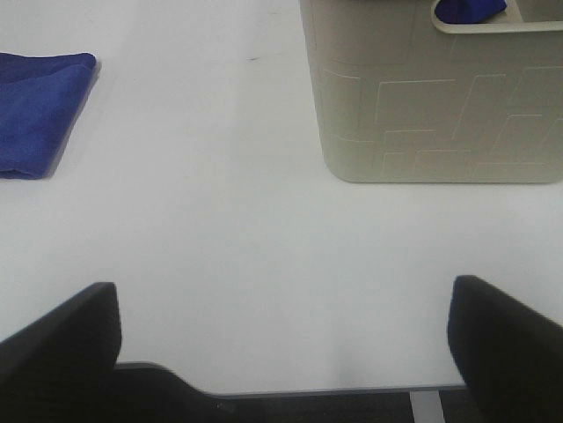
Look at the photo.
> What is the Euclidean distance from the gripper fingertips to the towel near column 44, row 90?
Around 44.5 cm.
